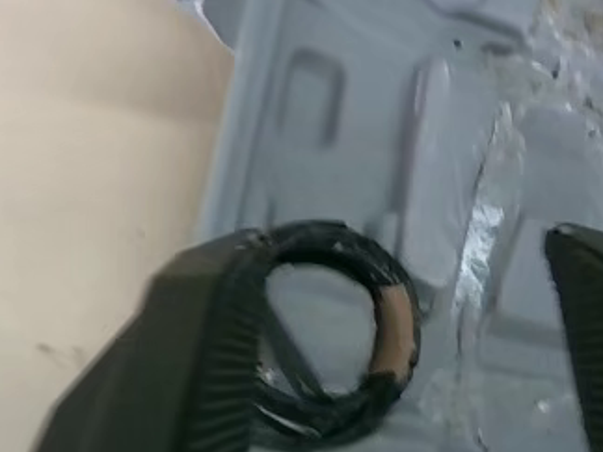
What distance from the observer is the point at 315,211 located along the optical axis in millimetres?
167

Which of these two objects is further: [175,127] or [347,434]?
[175,127]

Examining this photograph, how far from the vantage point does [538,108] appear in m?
0.189

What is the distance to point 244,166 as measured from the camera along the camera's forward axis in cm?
16.0

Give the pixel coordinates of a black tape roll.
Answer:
(391, 335)

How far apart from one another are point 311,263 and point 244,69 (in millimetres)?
45

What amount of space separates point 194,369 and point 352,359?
96mm

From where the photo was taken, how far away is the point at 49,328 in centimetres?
16.2

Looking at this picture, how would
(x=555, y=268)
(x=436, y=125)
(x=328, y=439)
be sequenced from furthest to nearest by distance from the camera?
(x=436, y=125), (x=328, y=439), (x=555, y=268)

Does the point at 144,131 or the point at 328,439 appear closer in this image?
the point at 328,439

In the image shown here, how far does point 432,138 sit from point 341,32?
1.36 inches

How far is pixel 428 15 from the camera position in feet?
0.598

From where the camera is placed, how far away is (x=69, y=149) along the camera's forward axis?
0.557ft

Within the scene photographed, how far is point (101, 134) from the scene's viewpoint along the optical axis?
17.2 cm

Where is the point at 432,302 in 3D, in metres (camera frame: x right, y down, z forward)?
(0.031, 0.018, 0.170)

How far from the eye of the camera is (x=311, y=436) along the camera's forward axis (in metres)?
0.151

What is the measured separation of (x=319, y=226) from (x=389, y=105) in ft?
0.120

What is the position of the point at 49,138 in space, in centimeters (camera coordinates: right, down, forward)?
(-5.7, -2.0, 17.0)
